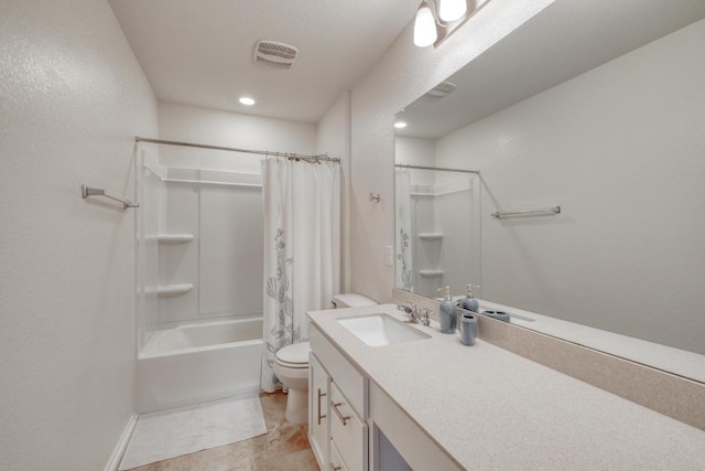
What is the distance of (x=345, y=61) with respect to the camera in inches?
84.2

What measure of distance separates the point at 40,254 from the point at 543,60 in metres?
1.93

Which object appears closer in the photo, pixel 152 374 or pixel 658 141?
pixel 658 141

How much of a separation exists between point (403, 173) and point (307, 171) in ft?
3.39

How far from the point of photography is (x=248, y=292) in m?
3.18

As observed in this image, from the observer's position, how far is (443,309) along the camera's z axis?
132cm

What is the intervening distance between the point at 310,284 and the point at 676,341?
7.03 ft

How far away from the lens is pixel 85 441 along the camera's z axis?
51.1 inches

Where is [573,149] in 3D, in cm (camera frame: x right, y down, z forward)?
(73, -28, 96)

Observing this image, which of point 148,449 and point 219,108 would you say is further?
point 219,108

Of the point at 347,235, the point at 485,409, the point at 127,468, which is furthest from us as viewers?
the point at 347,235

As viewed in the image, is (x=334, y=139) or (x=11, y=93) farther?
(x=334, y=139)

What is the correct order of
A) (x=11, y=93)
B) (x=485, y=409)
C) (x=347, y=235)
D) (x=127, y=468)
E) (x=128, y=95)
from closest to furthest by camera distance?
(x=485, y=409) → (x=11, y=93) → (x=127, y=468) → (x=128, y=95) → (x=347, y=235)

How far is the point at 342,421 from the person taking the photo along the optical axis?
1.17 metres

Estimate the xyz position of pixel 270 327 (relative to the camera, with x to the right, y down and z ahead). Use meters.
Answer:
(-0.67, 0.75, 2.38)

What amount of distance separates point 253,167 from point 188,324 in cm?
175

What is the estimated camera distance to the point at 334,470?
1295 millimetres

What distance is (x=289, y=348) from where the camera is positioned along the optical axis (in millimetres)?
2164

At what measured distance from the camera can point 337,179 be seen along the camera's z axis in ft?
8.65

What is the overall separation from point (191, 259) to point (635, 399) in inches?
128

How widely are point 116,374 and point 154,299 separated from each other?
1051 millimetres

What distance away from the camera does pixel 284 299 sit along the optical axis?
7.97 feet

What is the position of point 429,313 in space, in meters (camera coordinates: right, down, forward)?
(0.39, 0.40, 1.49)
